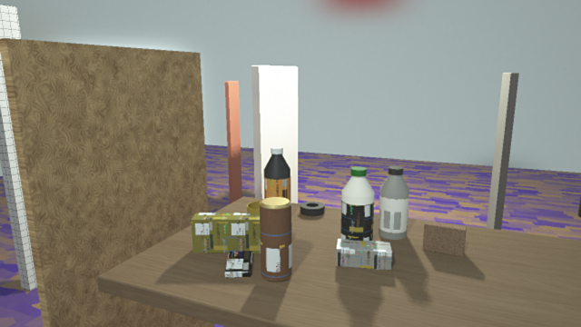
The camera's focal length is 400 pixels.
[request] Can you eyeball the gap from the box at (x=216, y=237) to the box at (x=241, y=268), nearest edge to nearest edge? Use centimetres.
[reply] 0.8
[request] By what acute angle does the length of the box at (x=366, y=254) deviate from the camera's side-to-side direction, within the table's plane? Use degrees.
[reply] 10
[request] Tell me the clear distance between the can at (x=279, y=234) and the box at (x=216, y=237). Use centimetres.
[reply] 5.9
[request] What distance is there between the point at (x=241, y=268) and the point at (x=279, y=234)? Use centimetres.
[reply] 10.5
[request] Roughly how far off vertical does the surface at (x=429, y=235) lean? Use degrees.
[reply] 0
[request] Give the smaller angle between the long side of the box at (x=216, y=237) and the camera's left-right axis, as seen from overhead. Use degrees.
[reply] 1
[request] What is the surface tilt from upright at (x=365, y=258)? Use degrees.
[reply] 0
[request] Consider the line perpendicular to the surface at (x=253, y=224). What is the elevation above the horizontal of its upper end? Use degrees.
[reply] 1
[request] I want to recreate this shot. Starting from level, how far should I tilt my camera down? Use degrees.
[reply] 13
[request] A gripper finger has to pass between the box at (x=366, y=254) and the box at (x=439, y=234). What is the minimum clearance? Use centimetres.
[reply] 8.4
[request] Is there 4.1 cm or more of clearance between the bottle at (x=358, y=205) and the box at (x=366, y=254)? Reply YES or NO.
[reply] NO
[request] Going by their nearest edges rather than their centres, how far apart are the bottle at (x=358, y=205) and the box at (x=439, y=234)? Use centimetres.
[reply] 9.6
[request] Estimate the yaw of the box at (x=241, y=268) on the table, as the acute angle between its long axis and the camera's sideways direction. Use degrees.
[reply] 86
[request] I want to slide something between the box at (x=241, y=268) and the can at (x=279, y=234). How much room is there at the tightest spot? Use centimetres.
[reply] 1.8
